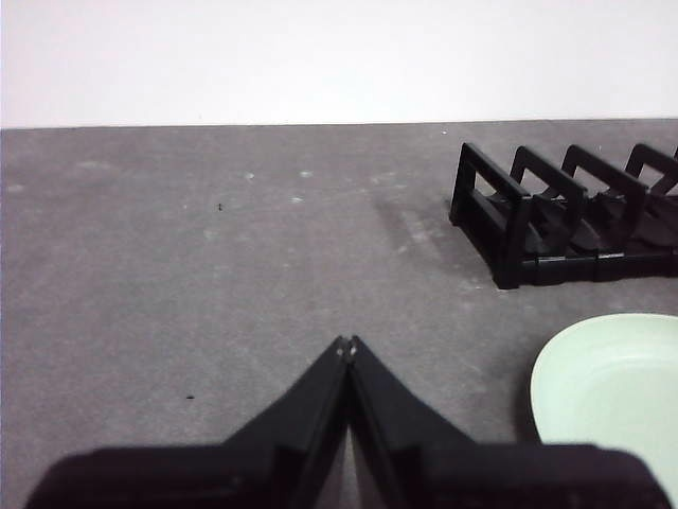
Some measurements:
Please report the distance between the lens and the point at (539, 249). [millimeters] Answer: approx. 378 mm
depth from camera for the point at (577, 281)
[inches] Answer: approx. 15.3 in
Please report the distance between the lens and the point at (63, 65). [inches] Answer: approx. 25.5 in
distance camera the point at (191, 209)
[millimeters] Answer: approx. 473 mm
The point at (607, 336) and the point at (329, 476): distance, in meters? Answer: approx. 0.264 m
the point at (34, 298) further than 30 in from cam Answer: no
